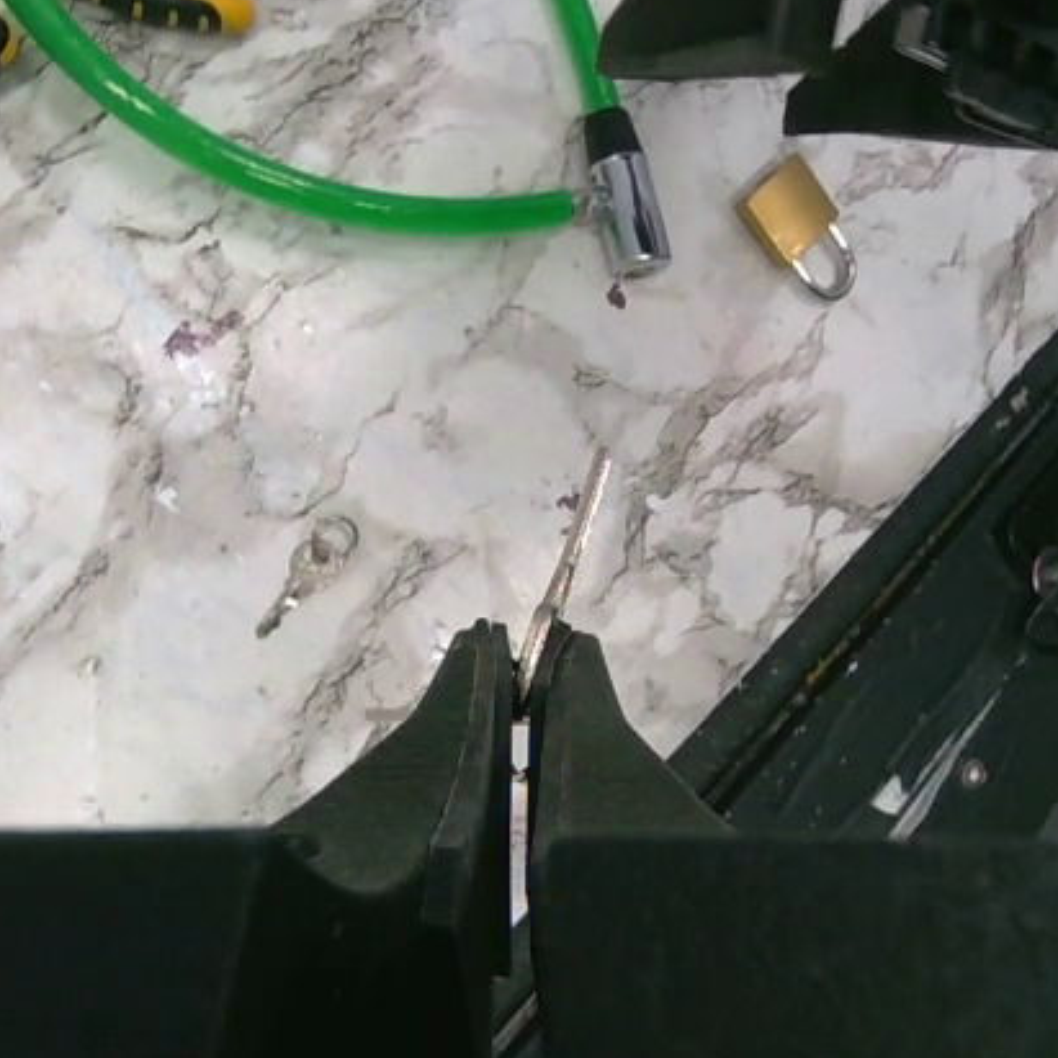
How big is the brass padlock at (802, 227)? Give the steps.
Actual size ≈ 6.1 cm
Edge pixels: (762, 176), (851, 290)
Apparent size = √((851 − 762)² + (290 − 176)²) = 145 px
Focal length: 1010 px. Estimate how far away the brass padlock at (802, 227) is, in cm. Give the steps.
Depth = focal length × actual size / apparent size = 1010 × 6.1 / 145 = 42.5 cm
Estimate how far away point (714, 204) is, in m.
0.39
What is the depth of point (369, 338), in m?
0.33
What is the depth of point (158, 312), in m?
0.30
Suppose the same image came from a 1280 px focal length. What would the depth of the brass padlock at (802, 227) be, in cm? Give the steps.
Depth = focal length × actual size / apparent size = 1280 × 6.1 / 145 = 53.8 cm
